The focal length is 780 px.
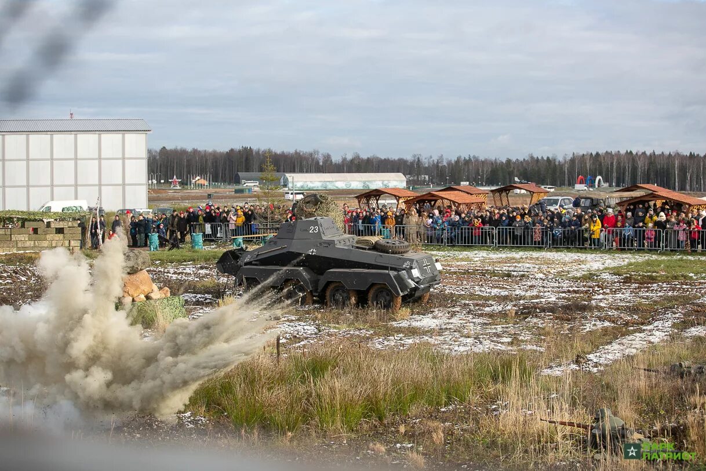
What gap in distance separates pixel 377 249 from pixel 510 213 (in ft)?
49.6

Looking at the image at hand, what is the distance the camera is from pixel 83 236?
3381cm

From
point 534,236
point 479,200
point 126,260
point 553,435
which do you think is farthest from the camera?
point 479,200

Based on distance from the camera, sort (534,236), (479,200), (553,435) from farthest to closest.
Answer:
(479,200), (534,236), (553,435)

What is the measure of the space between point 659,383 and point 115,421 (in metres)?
7.00

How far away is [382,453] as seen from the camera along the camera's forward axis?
8.70 metres

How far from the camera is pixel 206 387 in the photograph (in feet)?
34.1

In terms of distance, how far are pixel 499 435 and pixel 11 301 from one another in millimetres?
14551

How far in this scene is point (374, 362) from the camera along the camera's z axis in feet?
36.5

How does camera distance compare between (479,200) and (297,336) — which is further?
(479,200)

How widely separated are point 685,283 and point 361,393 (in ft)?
48.4

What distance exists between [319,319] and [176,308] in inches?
122

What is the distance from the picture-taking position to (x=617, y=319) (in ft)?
54.0

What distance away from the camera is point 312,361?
449 inches

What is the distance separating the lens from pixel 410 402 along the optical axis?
10.1 metres

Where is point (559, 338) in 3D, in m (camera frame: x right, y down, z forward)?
(3.78, 1.88, 14.23)

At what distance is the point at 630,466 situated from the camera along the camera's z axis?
303 inches

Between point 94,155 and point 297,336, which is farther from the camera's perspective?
point 94,155

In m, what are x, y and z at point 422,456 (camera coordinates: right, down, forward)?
(0.76, 2.41, 8.50)

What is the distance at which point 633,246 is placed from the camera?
96.7 ft

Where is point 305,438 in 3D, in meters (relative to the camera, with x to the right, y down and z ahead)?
(-0.56, 2.39, 9.17)

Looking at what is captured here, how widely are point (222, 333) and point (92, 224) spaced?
26.5 metres
